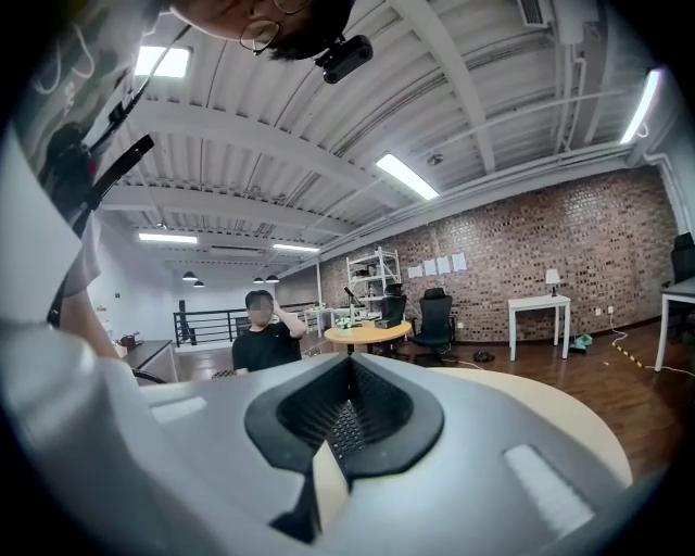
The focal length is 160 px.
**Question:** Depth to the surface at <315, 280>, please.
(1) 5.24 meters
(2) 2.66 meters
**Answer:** (1) 5.24 meters

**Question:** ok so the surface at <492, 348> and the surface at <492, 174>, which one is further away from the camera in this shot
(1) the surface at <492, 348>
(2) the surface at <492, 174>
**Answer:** (1) the surface at <492, 348>

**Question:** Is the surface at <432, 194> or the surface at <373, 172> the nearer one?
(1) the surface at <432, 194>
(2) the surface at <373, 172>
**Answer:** (1) the surface at <432, 194>

